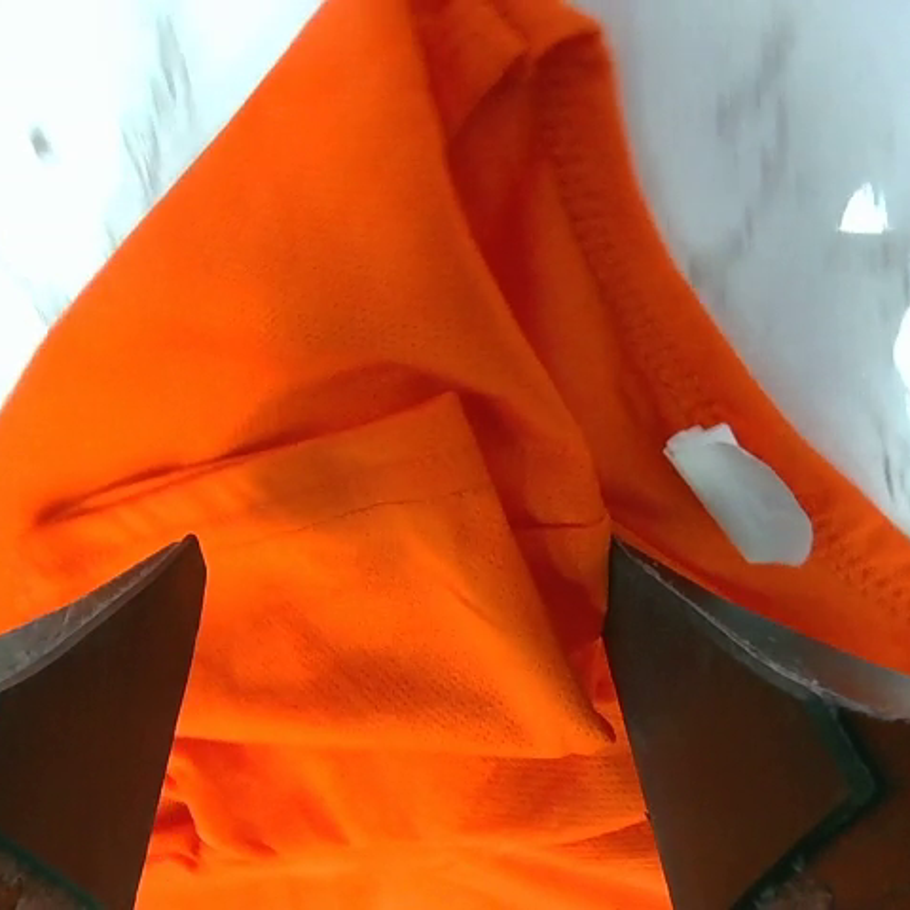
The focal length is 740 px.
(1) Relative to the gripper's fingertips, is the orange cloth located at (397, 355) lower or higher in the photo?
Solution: The orange cloth located at (397, 355) is higher in the photo.
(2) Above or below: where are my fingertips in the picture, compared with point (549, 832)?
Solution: In the picture, the fingertips are above point (549, 832).
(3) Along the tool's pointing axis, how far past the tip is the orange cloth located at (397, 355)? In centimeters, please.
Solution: 1.9cm in the pointing direction.
